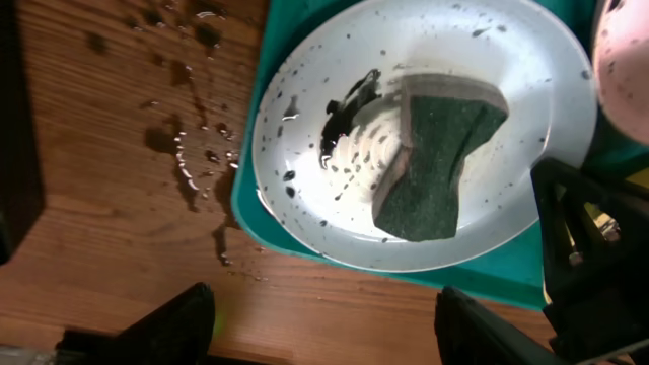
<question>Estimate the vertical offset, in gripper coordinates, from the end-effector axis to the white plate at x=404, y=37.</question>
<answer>6.6 cm up</answer>
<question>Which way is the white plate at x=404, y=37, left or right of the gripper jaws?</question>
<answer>right</answer>
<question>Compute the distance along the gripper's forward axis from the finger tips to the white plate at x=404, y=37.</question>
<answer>roughly 10.8 cm</answer>
